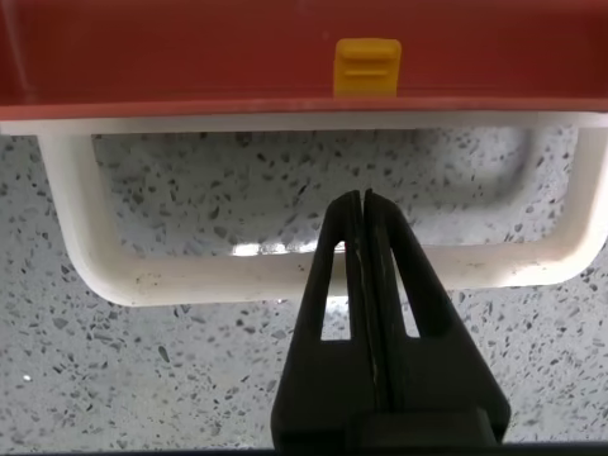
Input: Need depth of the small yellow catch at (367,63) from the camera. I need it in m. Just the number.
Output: 0.095
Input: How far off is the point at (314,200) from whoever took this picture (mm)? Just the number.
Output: 145
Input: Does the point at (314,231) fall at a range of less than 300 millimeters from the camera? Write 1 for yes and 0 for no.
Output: 1
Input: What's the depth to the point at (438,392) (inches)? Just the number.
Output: 2.5
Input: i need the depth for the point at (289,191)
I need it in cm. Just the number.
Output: 14.3
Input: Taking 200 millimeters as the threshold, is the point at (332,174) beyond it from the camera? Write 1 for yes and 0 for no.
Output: 0
